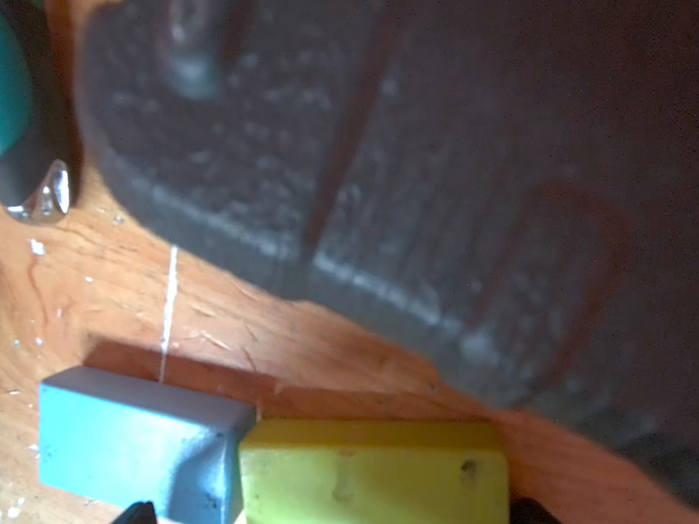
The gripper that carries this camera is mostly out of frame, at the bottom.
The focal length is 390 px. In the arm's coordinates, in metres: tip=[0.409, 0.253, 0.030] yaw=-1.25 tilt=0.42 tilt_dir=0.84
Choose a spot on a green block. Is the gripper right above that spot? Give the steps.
Green block: pixel (373, 503)
Where the gripper would land: (337, 523)
Gap right in the image ≈ 0.009 m
Gap up in the image ≈ 0.007 m
Image right, in the arm's axes = (cos(yaw), sin(yaw)) = (cos(-1.25), sin(-1.25)) = (0.315, -0.949)
Image up, in the arm's axes = (-sin(yaw), cos(yaw)) = (0.949, 0.315)
Move = gap right * image right + gap up * image up = 0.009 * (0.315, -0.949) + 0.007 * (0.949, 0.315) = (0.009, -0.006) m
Goal = tip + move = (0.409, 0.253) + (0.009, -0.006) = (0.418, 0.247) m
Distance to move = sqrt(0.009^2 + (-0.006)^2) = 0.011 m
Lined up (within 0.02 m)? 0.011 < 0.02, so yes
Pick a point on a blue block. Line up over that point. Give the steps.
Blue block: pixel (124, 435)
Where the gripper would land: (337, 523)
Gap right in the image ≈ -0.057 m
Gap up in the image ≈ 0.016 m
Image right, in the arm's axes = (cos(yaw), sin(yaw)) = (cos(-1.25), sin(-1.25)) = (0.315, -0.949)
Image up, in the arm's axes = (-sin(yaw), cos(yaw)) = (0.949, 0.315)
Move = gap right * image right + gap up * image up = -0.057 * (0.315, -0.949) + 0.016 * (0.949, 0.315) = (-0.003, 0.059) m
Goal = tip + move = (0.409, 0.253) + (-0.003, 0.059) = (0.406, 0.312) m
Distance to move = sqrt((-0.003)^2 + 0.059^2) = 0.059 m
Lined up before moving (within 0.02 m)? 0.059 >= 0.02, so no
